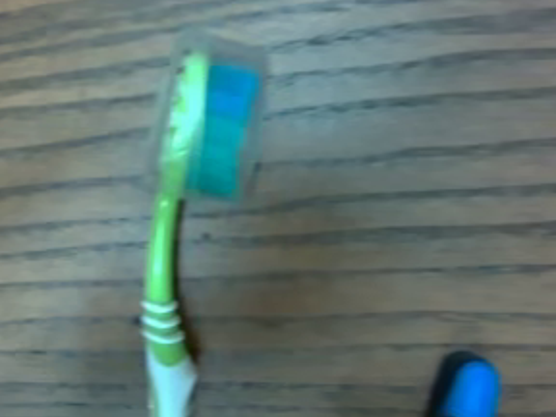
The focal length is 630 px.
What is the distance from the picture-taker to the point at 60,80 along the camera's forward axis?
0.486ft

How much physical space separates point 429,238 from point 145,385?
7.6 centimetres

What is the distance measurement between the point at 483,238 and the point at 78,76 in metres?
0.102

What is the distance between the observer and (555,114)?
0.501 feet

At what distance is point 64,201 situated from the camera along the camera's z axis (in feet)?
0.488

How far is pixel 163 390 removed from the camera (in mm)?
142

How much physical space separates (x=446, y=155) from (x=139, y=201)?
7.2cm

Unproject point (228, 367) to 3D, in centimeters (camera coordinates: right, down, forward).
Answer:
(-1.2, 3.9, 15.1)

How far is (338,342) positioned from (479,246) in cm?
3.9

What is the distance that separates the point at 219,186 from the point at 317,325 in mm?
41

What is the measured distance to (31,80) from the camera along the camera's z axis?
0.148m

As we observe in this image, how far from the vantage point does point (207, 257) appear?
150 mm

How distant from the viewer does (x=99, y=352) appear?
0.150 metres

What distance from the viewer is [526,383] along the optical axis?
0.505 ft

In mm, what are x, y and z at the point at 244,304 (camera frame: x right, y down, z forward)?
(-9, 23, 151)

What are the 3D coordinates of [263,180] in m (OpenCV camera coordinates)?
(-0.004, -0.007, 0.151)

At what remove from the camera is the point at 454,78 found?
15.2cm
